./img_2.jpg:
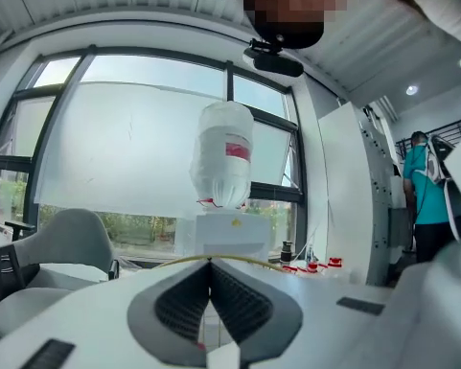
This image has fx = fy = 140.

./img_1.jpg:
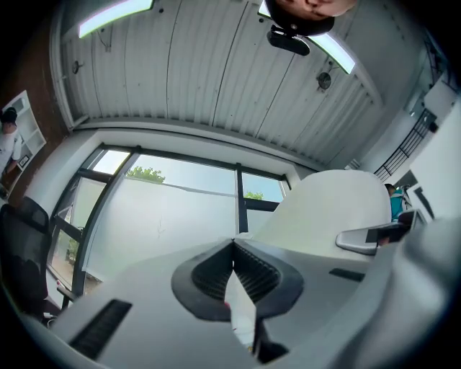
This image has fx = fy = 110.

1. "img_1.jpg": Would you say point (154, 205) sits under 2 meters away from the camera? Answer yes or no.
Yes.
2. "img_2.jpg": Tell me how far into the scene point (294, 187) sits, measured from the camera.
Approximately 1.59 meters.
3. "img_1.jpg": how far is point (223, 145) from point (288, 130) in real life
Approximately 1.09 meters.
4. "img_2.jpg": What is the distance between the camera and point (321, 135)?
Approximately 1.37 meters.
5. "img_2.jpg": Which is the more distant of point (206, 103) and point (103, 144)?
Point (206, 103).
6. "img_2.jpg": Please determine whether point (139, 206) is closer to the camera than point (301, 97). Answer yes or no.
Yes.
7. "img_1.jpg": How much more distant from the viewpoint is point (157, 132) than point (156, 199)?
Approximately 0.19 meters.
